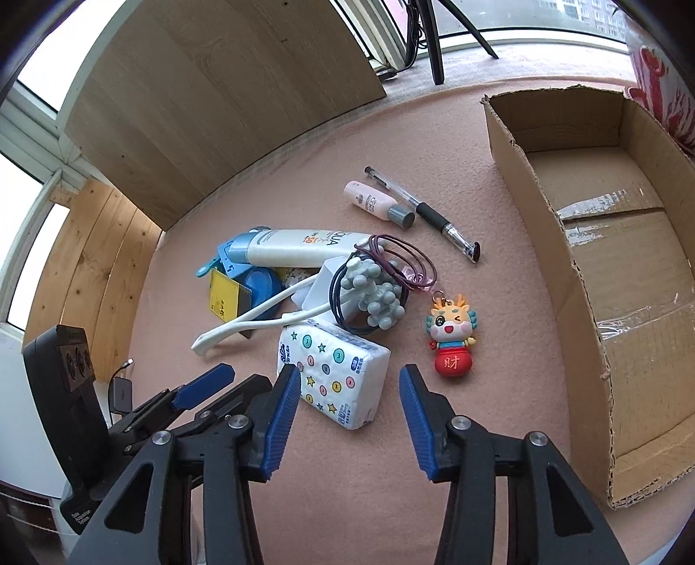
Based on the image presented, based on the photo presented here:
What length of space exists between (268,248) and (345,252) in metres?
0.070

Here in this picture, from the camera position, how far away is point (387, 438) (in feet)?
0.518

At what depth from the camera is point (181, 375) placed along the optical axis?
286 millimetres

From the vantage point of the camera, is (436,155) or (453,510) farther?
(436,155)

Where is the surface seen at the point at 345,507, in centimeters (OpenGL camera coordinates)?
(-0.2, -14.6, -14.9)

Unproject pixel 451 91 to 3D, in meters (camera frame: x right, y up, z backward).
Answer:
(0.128, 0.261, -0.239)

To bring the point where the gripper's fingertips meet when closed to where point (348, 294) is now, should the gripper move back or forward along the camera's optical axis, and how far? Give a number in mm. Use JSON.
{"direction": "forward", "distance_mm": 22}

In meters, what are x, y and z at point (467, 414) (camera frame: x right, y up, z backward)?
(0.072, -0.068, -0.141)

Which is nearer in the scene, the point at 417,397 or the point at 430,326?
the point at 417,397

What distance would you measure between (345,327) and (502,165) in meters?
0.168

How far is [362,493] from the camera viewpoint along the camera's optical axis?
5.86 inches

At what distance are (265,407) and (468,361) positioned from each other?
4.45 inches

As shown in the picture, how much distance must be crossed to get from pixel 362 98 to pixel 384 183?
206 mm

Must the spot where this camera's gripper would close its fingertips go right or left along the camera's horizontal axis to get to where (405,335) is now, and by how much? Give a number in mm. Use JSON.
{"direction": "right", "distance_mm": 37}

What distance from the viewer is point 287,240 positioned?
21.1cm

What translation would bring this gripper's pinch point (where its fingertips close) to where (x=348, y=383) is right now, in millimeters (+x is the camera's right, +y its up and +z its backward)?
(-1, -9, -15)

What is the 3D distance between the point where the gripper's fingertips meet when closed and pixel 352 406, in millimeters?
28

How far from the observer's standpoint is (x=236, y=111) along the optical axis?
0.312 m

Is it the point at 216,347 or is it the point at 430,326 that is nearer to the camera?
the point at 430,326

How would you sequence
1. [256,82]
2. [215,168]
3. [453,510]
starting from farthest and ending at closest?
[215,168]
[256,82]
[453,510]

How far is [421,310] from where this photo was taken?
17.8 cm

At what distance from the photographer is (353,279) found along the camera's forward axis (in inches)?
5.78

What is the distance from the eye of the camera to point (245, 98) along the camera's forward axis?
295 millimetres

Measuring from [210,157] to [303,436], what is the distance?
0.455 metres

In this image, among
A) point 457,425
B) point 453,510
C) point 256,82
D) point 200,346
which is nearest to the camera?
point 453,510

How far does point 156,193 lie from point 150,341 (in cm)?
30.6

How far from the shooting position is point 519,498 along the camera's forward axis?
0.170 ft
